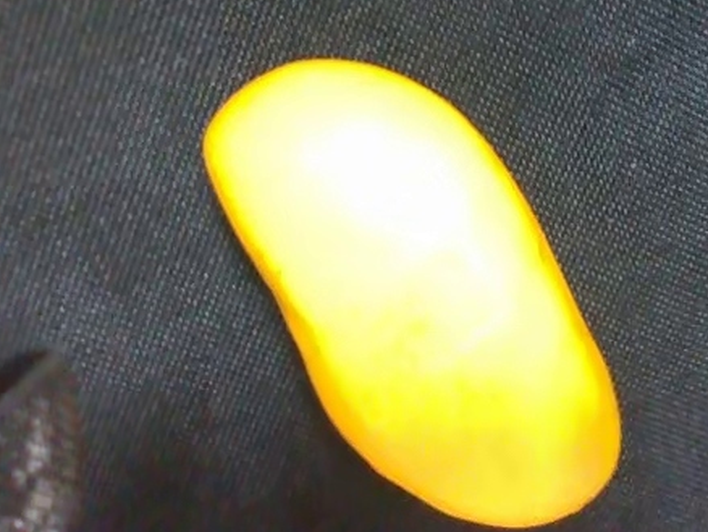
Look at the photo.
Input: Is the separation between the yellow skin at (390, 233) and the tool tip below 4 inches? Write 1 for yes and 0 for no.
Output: 1
